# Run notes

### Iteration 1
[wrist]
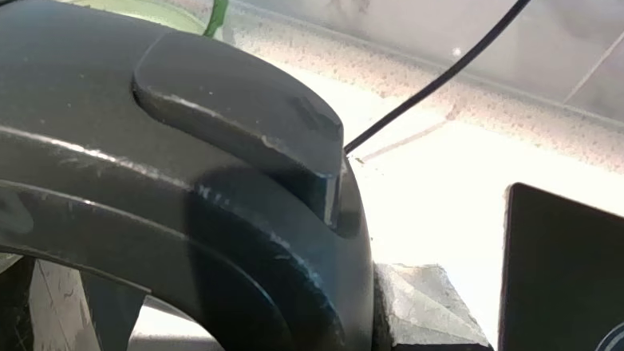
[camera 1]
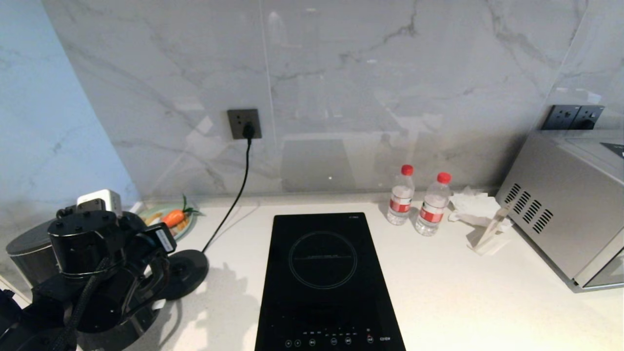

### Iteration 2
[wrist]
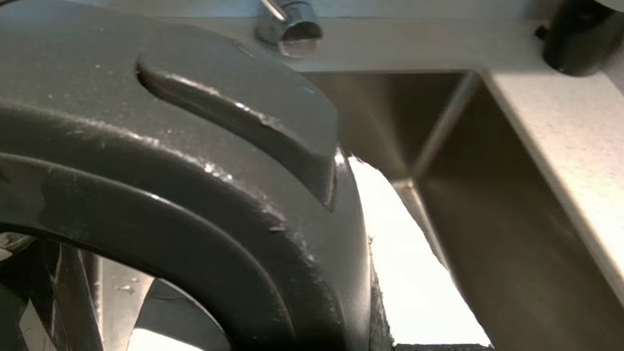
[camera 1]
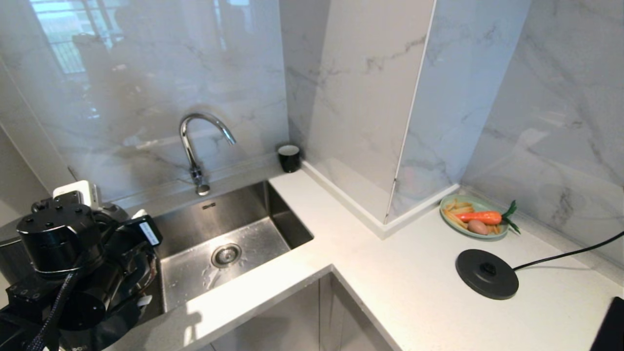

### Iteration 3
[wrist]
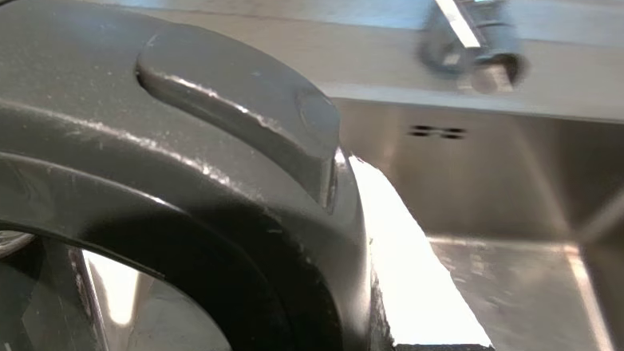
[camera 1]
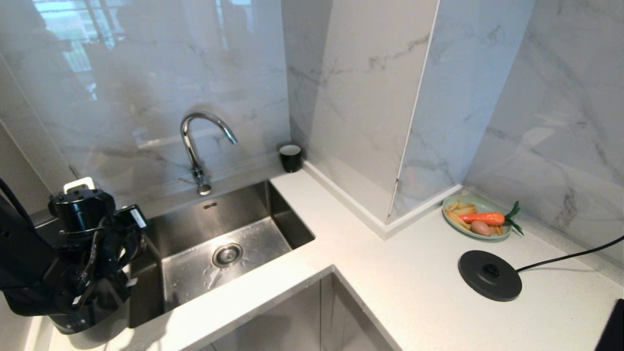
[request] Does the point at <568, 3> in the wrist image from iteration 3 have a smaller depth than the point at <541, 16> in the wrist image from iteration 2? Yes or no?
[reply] yes
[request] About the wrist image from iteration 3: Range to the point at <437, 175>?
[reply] 55.1 cm
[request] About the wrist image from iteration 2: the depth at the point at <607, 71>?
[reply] 67.1 cm
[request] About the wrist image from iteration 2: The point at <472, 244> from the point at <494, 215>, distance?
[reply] 5.9 cm
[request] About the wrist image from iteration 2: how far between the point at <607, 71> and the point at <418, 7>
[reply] 23.8 cm
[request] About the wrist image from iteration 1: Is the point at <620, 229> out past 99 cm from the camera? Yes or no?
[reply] no
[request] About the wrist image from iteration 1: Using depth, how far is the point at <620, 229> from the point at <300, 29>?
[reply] 32.9 cm
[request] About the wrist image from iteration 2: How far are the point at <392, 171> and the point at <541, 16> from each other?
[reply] 26.8 cm
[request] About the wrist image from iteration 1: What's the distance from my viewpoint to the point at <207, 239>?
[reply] 6.5 cm
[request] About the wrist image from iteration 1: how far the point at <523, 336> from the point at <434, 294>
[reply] 34.3 cm
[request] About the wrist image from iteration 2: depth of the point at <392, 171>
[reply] 77.8 cm
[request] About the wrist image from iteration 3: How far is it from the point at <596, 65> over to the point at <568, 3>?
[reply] 6.8 cm
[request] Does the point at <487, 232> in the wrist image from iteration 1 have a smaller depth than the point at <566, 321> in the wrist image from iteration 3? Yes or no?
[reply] yes
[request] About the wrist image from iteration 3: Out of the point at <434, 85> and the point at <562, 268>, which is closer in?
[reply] the point at <434, 85>
